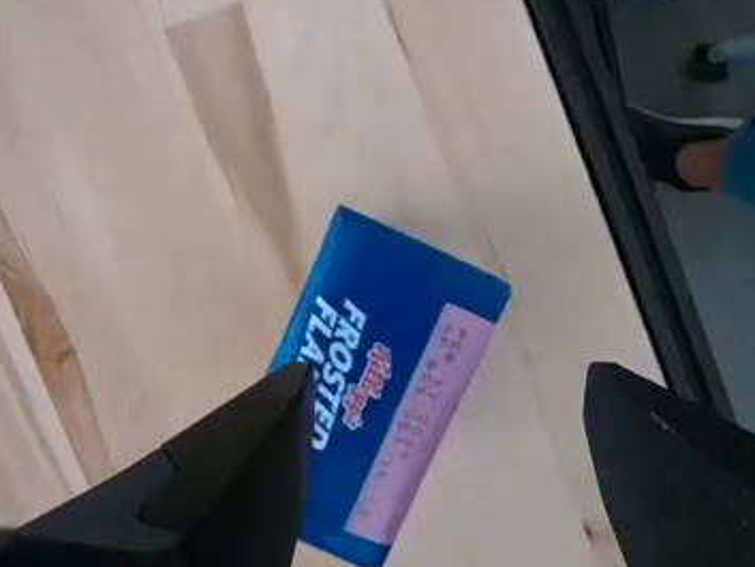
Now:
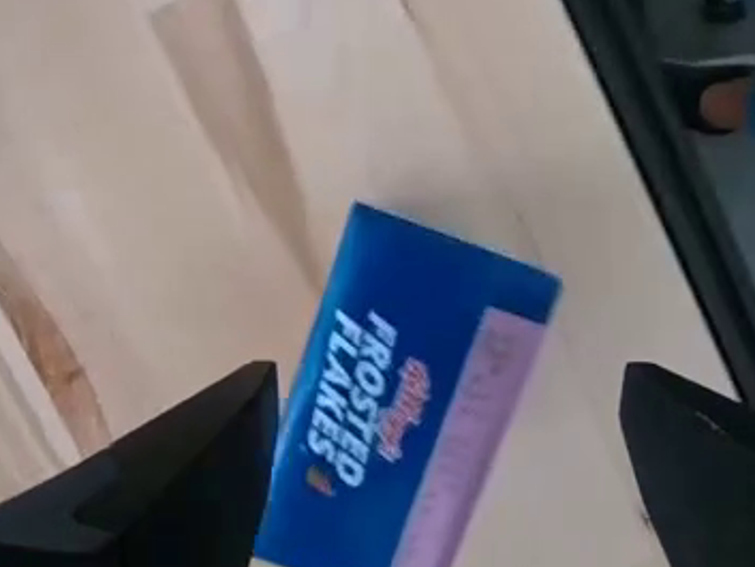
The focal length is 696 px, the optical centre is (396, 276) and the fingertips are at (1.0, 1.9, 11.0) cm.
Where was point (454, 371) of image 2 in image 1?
[415, 356]
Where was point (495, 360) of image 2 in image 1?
[449, 349]
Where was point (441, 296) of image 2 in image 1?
[408, 291]
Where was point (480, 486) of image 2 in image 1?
[430, 458]
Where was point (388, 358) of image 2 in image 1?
[357, 340]
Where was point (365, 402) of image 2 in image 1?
[335, 377]
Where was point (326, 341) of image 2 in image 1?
[305, 322]
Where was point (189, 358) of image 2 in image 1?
[175, 347]
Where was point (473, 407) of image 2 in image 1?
[428, 388]
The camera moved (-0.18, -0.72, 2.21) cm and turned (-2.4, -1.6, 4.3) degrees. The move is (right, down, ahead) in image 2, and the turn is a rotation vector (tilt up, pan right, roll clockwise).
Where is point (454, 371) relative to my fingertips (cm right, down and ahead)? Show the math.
Same point in image 1: (415, 356)
Lens distortion: small
With the camera's turn undone = (415, 356) rotated by (2.4, 1.6, -4.3) degrees = (439, 324)
Disparity in y = 324 - 371 = -47 px
Pixels from centre = 324 - 276 = 48 px
Depth = (focal length * move down - pixels from centre * move ahead) / disparity = (696 * (-0.72) - 48 * 2.21) / (-47) = (-501.12 - 106.08) / (-47) = -607.2 / (-47) = 12.9 cm
Right of the camera = (x - centre x) * depth / focal length = (454 - 396) * 12.9 / 696 = 1.1 cm
Down from the camera = (y - centre y) * depth / focal length = (371 - 276) * 12.9 / 696 = 1.8 cm
From the fingertips = (right, down, depth) - fingertips = (1.1, 1.8, 12.9) - (1.0, 1.9, 11.0) = (0.1, -0.1, 1.9) cm
Between the fingers? no
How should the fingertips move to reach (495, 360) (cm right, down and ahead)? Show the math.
Same point in image 1: (449, 349)
Lens distortion: small
With the camera's turn undone = (449, 349) rotated by (2.4, 1.6, -4.3) degrees = (473, 315)
Disparity in y = 315 - 360 = -45 px
Pixels from centre = 315 - 276 = 39 px
Depth = (focal length * move down - pixels from centre * move ahead) / disparity = (696 * (-0.72) - 39 * 2.21) / (-45) = (-501.12 - 86.19) / (-45) = -587.31 / (-45) = 13.1 cm
Right of the camera = (x - centre x) * depth / focal length = (495 - 396) * 13.1 / 696 = 1.9 cm
Down from the camera = (y - centre y) * depth / focal length = (360 - 276) * 13.1 / 696 = 1.6 cm
From the fingertips = (right, down, depth) - fingertips = (1.9, 1.6, 13.1) - (1.0, 1.9, 11.0) = (0.9, -0.3, 2.1) cm
Between the fingers? no
